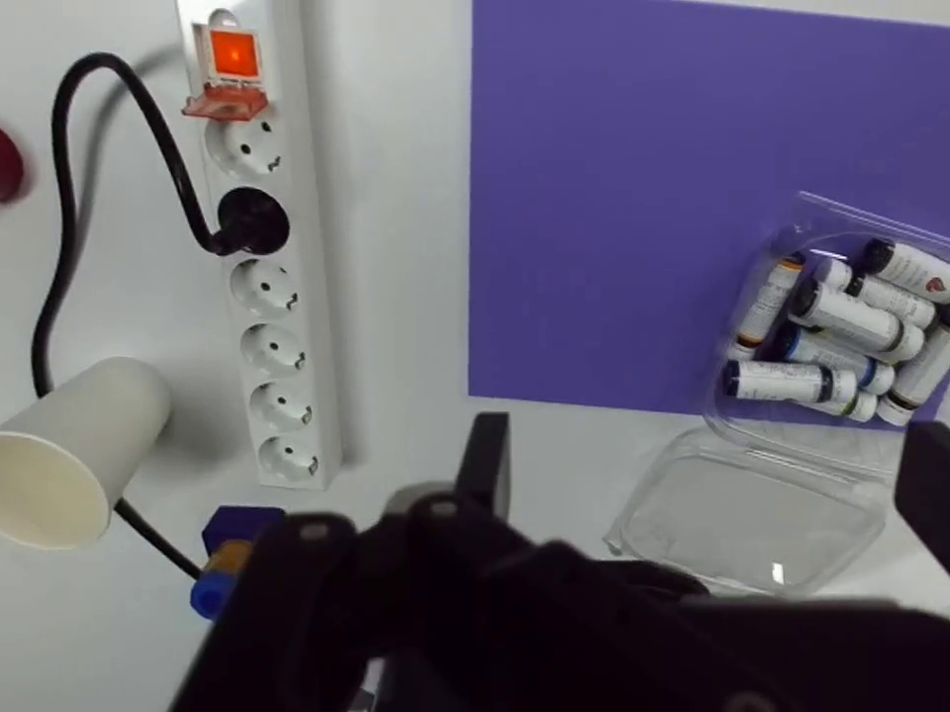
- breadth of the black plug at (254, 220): 0.037 m
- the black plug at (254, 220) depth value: 0.401 m
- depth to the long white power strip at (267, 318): 0.441 m
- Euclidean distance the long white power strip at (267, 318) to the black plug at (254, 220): 0.067 m
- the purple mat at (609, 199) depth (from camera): 0.439 m
